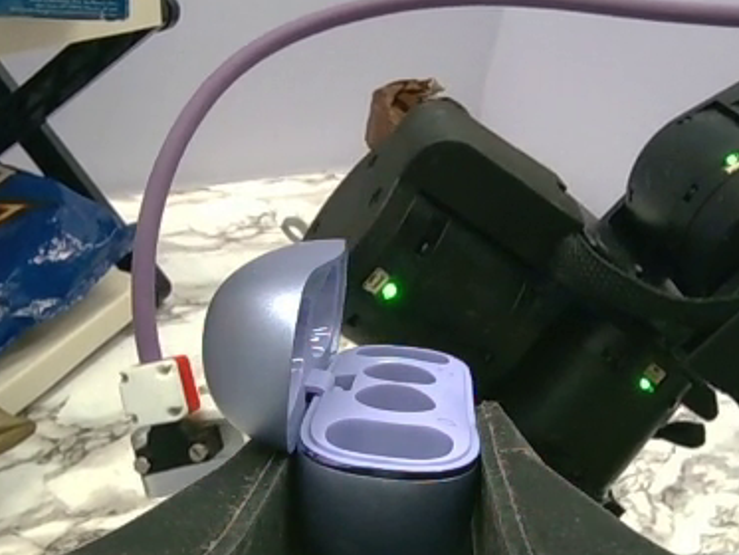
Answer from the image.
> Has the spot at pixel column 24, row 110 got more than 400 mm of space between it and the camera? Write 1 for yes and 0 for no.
1
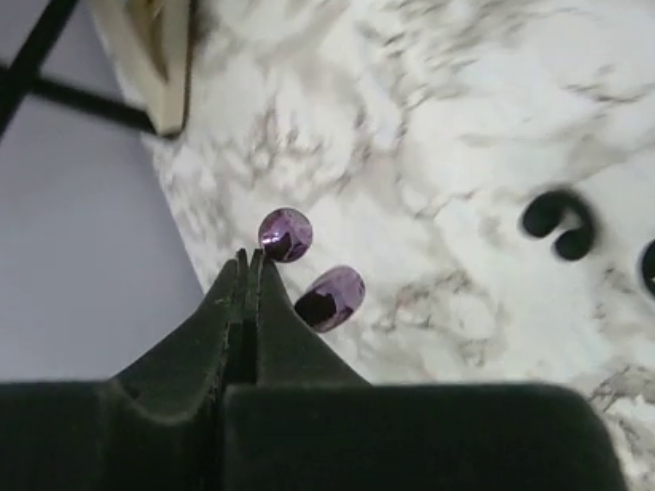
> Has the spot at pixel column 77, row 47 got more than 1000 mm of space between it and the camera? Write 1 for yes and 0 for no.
0
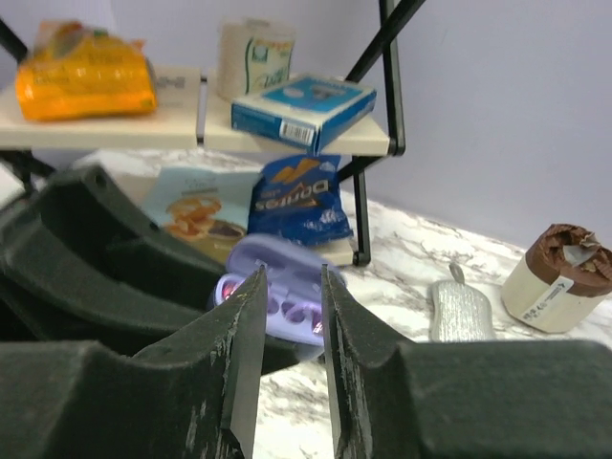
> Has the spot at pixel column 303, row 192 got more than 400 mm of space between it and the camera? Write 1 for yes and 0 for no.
1
